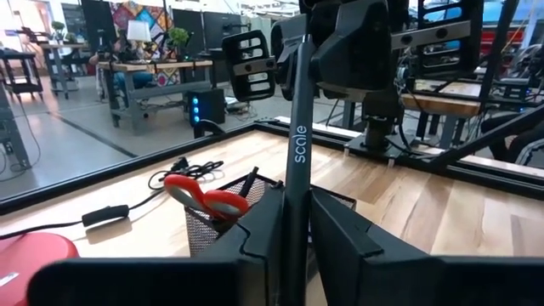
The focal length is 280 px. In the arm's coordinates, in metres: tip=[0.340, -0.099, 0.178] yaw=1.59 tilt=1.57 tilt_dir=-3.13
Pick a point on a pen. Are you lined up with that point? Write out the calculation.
Pen: pixel (296, 144)
Where the gripper would land, going straight down: (299, 203)
Gap right in the picture ~ -0.002 m
Gap up in the picture ~ 0.009 m
Picture right, in the arm's axes = (cos(yaw), sin(yaw)) = (cos(1.59), sin(1.59)) = (-0.019, 1.000)
Picture up, in the arm's axes = (-sin(yaw), cos(yaw)) = (-1.000, -0.019)
Move = gap right * picture right + gap up * picture up = -0.002 * (-0.019, 1.000) + 0.009 * (-1.000, -0.019) = (-0.009, -0.002) m
Goal = tip + move = (0.340, -0.099) + (-0.009, -0.002) = (0.331, -0.101) m
Distance to move = sqrt((-0.009)**2 + (-0.002)**2) = 0.009 m
Lined up (within 0.02 m)? 0.009 < 0.02, so yes
